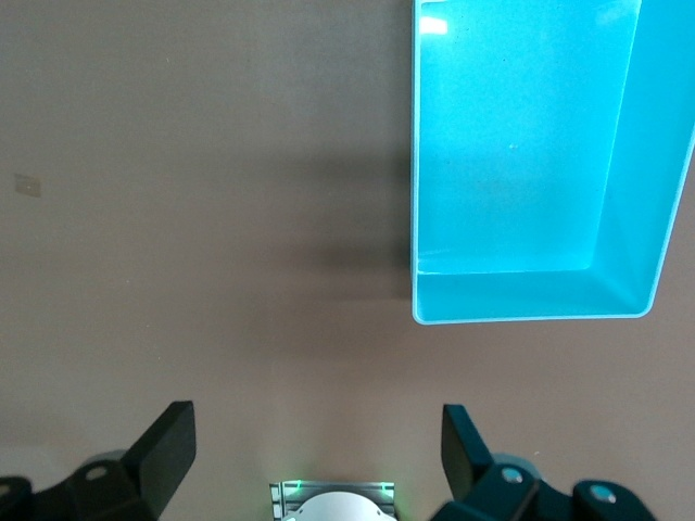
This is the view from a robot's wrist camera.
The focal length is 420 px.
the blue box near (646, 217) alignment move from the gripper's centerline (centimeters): right by 31 / up by 7
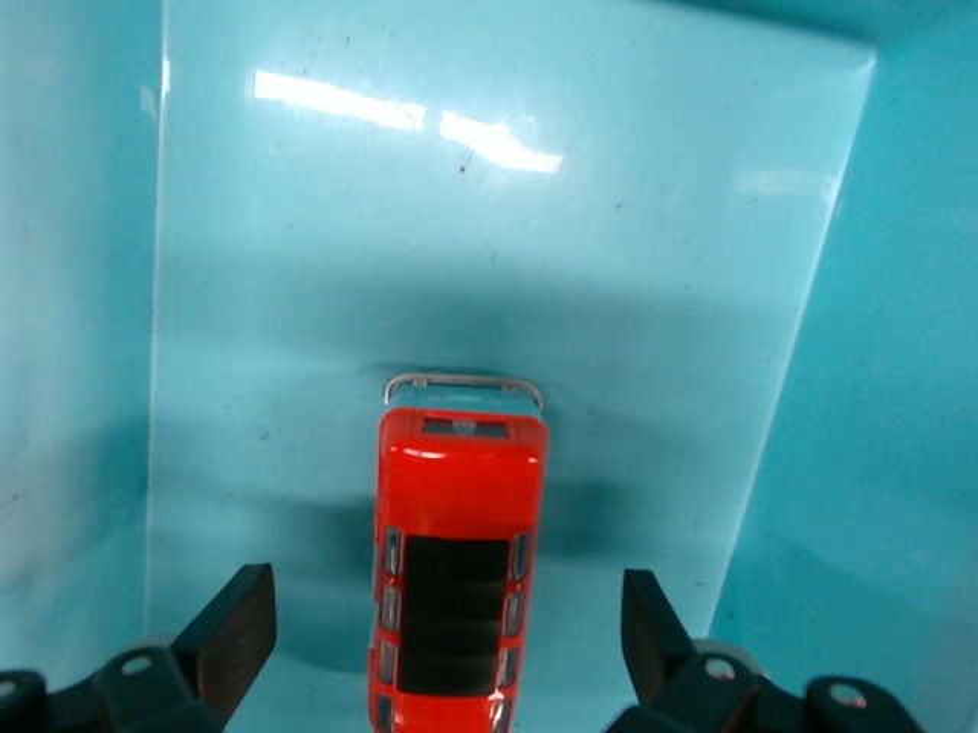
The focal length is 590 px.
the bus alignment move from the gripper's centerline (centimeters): right by 0 / up by 2
